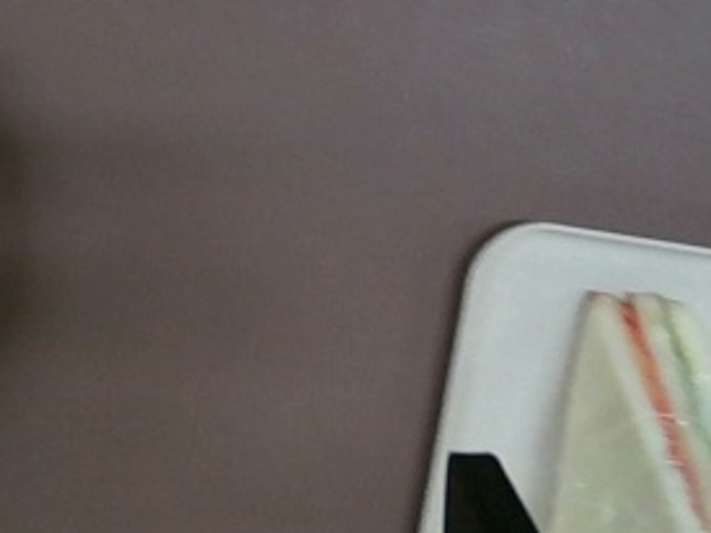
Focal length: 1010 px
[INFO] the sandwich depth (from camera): 0.514m
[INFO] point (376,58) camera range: 0.461m
